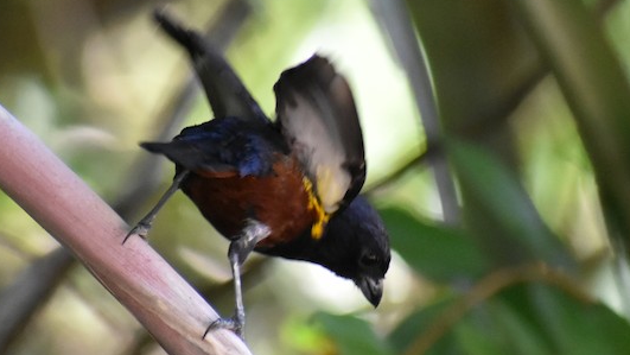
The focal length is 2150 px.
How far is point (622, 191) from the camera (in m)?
0.811
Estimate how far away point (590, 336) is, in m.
0.790
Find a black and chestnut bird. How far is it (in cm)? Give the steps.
Position in the image: (278, 170)
Endpoints: (158, 11), (377, 304)
Apparent size = √((377 − 158)² + (304 − 11)²) = 366 px
Physical size ≈ 12.0 cm
Distance = focal length × physical size ÷ apparent size = 2150 × 12.0 ÷ 366 = 70.5 cm
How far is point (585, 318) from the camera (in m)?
0.797
